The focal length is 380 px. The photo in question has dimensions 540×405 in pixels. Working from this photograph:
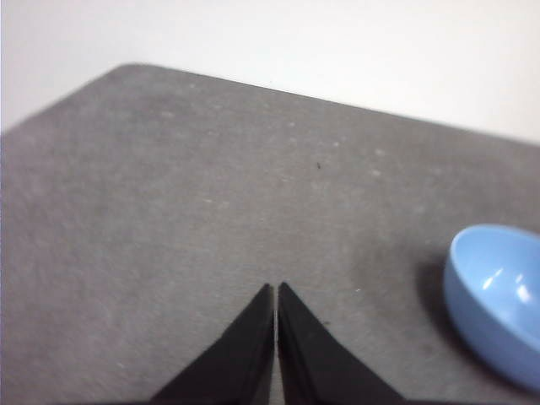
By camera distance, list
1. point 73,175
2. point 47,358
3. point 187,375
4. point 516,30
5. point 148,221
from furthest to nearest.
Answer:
point 516,30 > point 73,175 > point 148,221 > point 47,358 > point 187,375

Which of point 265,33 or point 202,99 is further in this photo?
point 265,33

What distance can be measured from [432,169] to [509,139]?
0.973 ft

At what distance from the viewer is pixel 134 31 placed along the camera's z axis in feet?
2.15

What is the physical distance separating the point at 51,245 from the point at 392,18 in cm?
59.9

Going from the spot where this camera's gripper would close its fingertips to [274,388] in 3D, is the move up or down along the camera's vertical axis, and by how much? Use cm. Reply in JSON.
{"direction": "down", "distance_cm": 7.7}

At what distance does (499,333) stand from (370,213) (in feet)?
0.62

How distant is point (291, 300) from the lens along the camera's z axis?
4.24 inches

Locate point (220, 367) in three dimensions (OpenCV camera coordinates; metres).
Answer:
(-0.011, 0.033, 0.077)

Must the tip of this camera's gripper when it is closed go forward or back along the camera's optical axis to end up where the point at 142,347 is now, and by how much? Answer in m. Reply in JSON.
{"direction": "forward", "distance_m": 0.104}

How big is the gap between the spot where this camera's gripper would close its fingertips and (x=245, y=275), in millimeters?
174

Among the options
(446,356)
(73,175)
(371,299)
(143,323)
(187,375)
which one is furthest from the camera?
(73,175)

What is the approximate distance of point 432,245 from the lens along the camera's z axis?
1.237ft

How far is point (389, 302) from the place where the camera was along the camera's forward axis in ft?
0.98

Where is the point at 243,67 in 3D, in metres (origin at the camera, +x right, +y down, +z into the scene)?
(-0.058, -0.239, 0.680)

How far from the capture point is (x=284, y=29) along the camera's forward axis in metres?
0.65

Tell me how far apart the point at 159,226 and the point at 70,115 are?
237 mm

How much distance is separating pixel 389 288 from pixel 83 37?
654 mm

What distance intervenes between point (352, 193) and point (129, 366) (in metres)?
0.29

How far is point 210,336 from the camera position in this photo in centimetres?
24.2

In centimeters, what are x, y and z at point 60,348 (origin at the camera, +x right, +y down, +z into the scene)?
(-12.1, 8.2, 21.6)

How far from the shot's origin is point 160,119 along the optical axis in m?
0.50

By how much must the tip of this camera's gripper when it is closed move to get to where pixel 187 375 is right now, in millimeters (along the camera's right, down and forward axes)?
(-18, 4, -49)

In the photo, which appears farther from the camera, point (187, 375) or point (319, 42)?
point (319, 42)

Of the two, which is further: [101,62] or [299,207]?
[101,62]

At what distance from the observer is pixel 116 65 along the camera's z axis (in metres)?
0.68

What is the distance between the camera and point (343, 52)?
66.1cm
